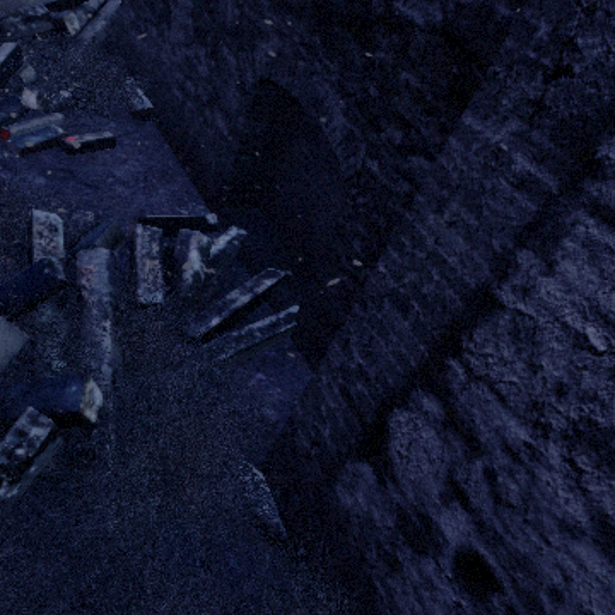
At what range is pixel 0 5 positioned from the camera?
568 cm

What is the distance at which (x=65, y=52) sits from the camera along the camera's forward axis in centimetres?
555

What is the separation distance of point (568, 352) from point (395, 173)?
5.91 feet

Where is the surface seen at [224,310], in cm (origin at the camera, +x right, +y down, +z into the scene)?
(-62, 2, 393)

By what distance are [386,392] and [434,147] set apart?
4.58ft

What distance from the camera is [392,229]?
3.20 metres

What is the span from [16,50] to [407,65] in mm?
4275

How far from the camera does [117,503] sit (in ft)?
8.43

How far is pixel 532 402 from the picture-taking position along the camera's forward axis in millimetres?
1665

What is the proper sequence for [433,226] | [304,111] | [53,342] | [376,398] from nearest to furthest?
[433,226], [376,398], [53,342], [304,111]

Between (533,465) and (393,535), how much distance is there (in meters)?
0.76

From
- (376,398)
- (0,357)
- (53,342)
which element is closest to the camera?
(376,398)

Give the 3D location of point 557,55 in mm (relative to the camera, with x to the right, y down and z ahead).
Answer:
(661, -675, 1523)

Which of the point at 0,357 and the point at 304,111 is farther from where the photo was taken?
the point at 304,111

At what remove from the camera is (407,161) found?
9.97 ft

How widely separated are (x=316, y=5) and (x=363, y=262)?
1.67 metres

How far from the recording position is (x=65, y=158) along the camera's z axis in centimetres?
488

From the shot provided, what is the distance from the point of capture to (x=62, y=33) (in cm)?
590

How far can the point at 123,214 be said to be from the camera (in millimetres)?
4587

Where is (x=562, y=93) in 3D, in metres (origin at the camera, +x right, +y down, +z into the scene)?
(0.67, -0.57, 1.52)

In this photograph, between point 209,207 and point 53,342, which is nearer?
point 53,342

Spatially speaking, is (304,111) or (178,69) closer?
(304,111)

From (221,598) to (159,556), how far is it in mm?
337
